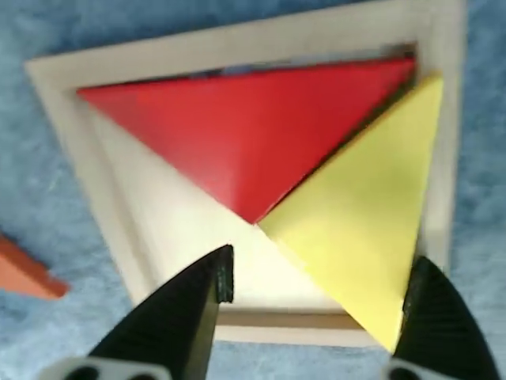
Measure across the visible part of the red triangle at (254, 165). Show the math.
True size ≈ 4.5 cm
Edge pixels: (246, 75), (259, 218)
Size in the image = √((259 − 246)² + (218 − 75)²) = 144 px
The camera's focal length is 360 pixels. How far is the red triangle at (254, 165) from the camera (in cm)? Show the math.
Depth = focal length × true size / size in the image = 360 × 4.5 / 144 = 11.2 cm
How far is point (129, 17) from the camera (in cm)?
10.4
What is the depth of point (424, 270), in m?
0.107
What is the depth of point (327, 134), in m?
0.101
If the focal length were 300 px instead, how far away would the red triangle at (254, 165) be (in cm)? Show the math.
Depth = focal length × true size / size in the image = 300 × 4.5 / 144 = 9.4 cm
